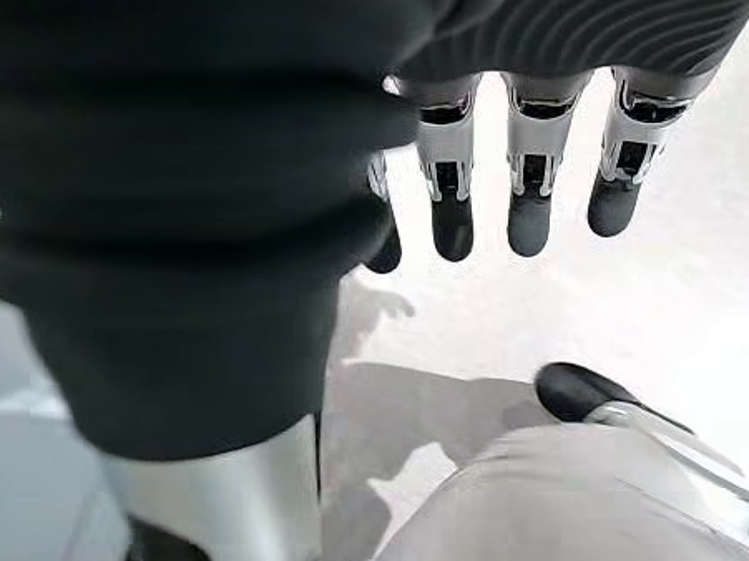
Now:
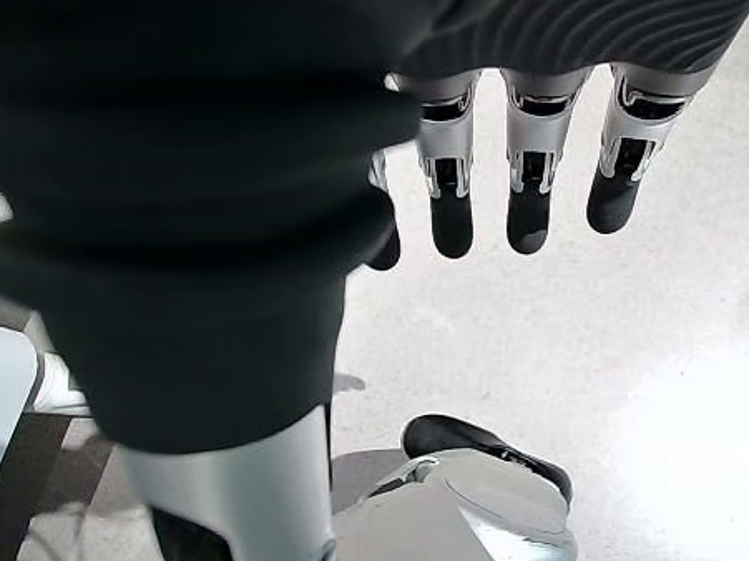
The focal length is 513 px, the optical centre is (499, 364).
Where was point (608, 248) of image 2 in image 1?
out of view
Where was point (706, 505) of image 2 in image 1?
out of view
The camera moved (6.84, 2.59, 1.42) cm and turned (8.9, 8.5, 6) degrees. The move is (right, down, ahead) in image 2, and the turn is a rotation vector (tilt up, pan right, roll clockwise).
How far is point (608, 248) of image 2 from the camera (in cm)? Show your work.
Same point in image 1: out of view, so can't triangulate
Depth by eye ≈ 64.2 cm
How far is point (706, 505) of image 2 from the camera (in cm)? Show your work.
Same point in image 1: out of view, so can't triangulate
Depth by eye ≈ 57.3 cm
